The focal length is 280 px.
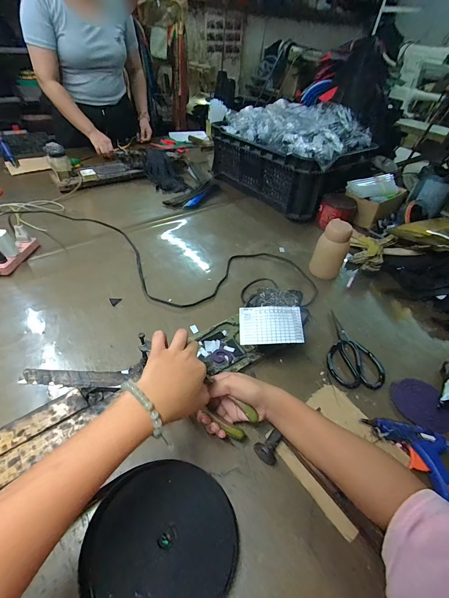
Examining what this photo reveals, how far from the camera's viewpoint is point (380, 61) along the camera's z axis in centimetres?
102.3

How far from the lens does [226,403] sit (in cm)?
42.8

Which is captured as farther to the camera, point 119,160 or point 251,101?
point 251,101

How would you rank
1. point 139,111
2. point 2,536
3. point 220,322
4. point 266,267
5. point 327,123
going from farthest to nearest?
point 139,111, point 327,123, point 266,267, point 220,322, point 2,536

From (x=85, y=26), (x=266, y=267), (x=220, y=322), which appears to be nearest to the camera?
(x=220, y=322)

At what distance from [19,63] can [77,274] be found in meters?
2.047

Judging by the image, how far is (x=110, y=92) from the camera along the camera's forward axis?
51.07 inches

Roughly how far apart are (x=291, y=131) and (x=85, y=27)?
100.5 cm

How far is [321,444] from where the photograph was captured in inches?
14.36

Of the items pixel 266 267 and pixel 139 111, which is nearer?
pixel 266 267

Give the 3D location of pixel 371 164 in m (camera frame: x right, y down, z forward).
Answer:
(0.573, -0.522, 1.090)

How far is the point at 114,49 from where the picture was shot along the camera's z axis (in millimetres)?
1212

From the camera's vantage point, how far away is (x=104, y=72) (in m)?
1.243

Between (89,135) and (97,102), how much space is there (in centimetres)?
20.8

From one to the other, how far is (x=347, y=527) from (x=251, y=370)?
247 millimetres

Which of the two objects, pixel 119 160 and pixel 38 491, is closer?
pixel 38 491

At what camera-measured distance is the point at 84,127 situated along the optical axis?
1228 mm

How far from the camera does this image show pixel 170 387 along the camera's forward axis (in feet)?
0.965

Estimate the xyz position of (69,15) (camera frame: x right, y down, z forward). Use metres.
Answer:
(-0.601, -1.099, 1.084)

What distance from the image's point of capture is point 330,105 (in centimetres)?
95.7

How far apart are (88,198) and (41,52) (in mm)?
671

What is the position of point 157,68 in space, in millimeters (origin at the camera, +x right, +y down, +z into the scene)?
(-436, -1502, 1821)

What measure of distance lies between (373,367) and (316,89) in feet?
3.496
